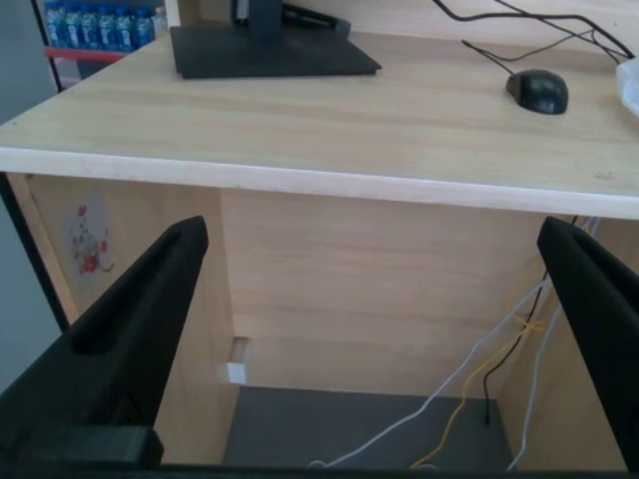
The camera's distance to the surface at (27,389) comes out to 2.9 inches.
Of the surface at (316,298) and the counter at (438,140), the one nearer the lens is the counter at (438,140).
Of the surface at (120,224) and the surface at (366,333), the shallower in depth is the surface at (120,224).
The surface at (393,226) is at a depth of 34.6 inches.
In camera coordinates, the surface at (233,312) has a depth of 41.0 inches.
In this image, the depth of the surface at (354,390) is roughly 47.6 inches.
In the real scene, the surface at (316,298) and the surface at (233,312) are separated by 8.0 inches, point to point.
